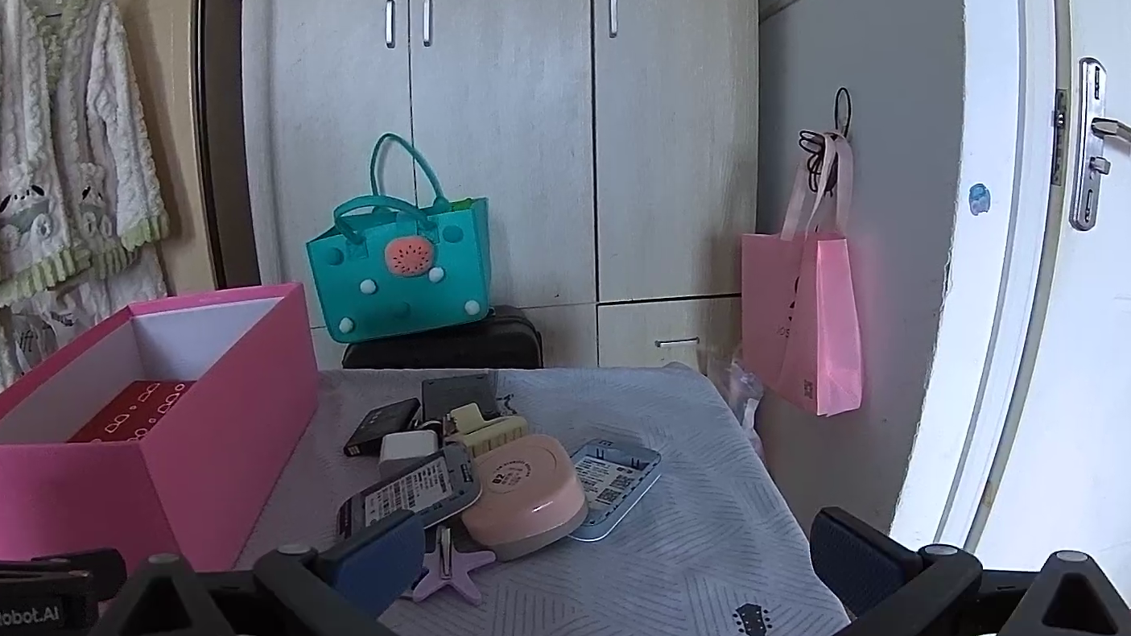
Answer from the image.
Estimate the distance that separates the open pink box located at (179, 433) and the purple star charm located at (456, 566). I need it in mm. 168 mm
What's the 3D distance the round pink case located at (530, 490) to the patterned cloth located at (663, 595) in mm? 94 mm
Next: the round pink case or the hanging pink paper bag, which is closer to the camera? The round pink case
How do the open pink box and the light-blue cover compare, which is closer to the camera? The open pink box
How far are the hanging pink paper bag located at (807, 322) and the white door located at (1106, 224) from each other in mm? 505 mm
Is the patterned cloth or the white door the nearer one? The patterned cloth
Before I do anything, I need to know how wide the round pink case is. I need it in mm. 71 mm
